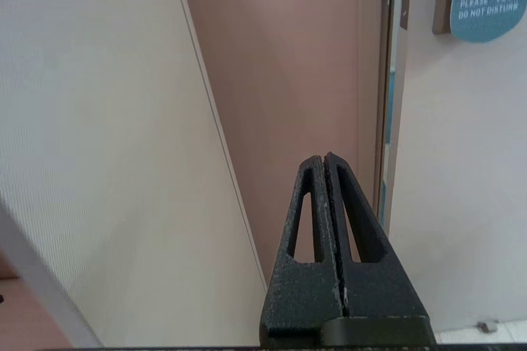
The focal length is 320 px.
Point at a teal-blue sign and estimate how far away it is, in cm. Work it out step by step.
Position in the image: (483, 18)
Edges: (450, 21), (518, 21)
Size in the image = 518 - 450 = 68 px
True size ~ 10.1 cm
Depth = focal length * true size / size in the image = 320 * 10.1 / 68 = 47.5 cm
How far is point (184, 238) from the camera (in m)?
0.40
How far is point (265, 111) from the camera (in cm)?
63.4
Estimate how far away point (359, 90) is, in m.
0.62
